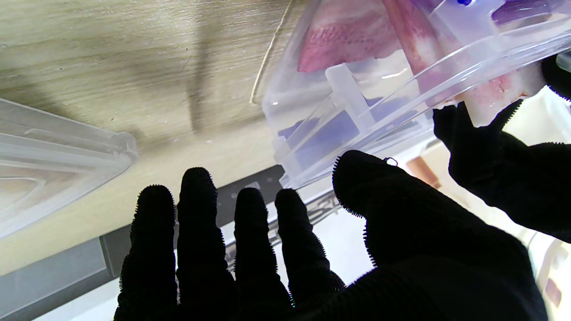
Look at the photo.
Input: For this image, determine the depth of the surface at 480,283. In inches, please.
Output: 1.9
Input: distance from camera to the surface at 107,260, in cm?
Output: 37.7
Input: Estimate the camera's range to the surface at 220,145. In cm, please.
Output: 24.1
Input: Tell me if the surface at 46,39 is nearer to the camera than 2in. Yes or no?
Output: No.
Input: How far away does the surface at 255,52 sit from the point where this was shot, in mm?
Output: 128
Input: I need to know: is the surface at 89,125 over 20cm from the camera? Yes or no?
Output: No.
